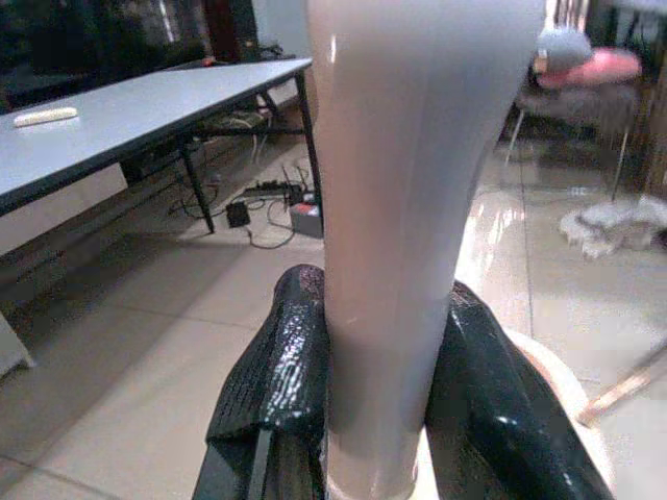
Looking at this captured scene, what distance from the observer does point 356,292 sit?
63 mm

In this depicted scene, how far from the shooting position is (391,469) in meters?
0.09

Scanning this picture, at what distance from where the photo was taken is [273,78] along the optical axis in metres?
1.06

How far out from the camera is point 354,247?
6.0 centimetres

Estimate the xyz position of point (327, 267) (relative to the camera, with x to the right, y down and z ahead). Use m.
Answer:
(-0.001, 0.003, 0.067)

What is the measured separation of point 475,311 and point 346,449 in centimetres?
3.7

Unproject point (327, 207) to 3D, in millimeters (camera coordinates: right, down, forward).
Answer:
(-1, -6, 62)

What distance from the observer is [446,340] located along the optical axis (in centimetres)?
7.7

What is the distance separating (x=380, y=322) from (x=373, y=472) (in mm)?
42

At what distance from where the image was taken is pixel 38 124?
0.91 metres

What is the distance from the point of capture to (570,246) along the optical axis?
4.420ft

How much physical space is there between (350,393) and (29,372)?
55.04 inches

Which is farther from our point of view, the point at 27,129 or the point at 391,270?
the point at 27,129

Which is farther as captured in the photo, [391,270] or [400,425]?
[400,425]

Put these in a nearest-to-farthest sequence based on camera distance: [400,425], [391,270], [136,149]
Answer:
[391,270] → [400,425] → [136,149]

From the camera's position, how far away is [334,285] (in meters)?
0.07

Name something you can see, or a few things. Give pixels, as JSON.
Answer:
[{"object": "power strip", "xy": [267, 190]}]
